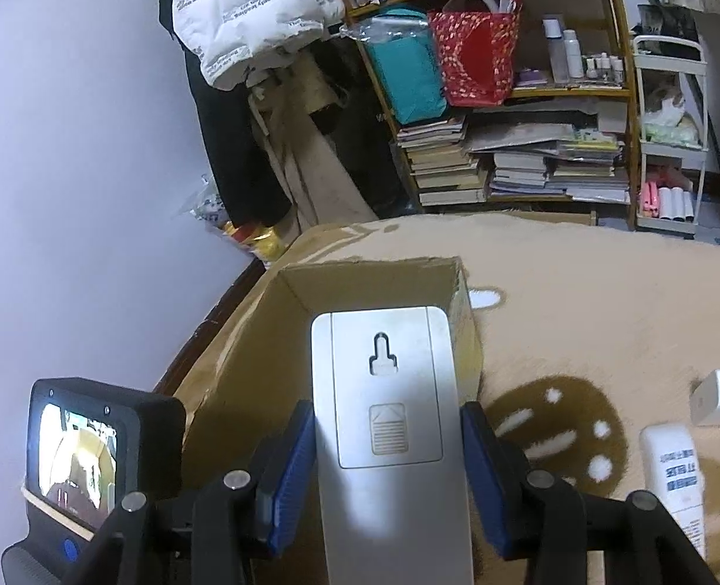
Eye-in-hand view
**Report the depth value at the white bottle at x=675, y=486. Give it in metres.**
0.136

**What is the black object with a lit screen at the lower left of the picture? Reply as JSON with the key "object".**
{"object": "small camera with a screen"}

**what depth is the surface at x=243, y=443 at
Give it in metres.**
0.234

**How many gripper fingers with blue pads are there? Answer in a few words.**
Two fingers

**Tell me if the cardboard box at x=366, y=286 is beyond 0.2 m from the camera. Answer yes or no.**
Yes

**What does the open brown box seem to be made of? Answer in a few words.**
Cardboard

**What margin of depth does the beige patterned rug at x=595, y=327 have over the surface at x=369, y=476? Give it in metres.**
0.158

